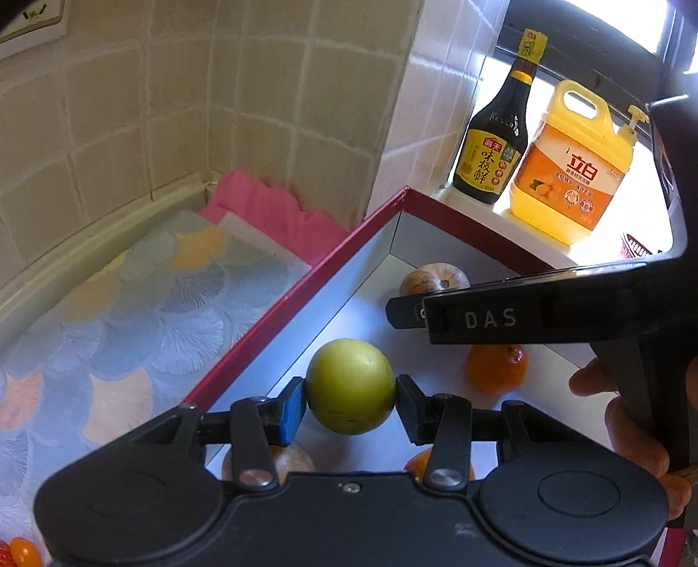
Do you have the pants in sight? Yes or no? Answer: no
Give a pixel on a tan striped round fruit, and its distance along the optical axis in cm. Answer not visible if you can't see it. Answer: (432, 277), 18 cm
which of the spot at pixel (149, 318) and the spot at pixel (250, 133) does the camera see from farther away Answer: the spot at pixel (250, 133)
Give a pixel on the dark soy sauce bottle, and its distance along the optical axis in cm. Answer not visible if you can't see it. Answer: (494, 144), 36 cm
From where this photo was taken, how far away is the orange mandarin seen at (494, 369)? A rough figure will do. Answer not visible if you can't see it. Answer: 18 cm
